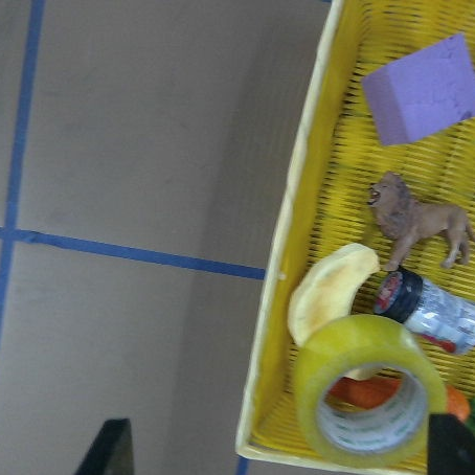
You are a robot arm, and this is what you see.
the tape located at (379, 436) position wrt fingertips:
right by 0.096 m; down by 0.111 m; forward by 0.216 m
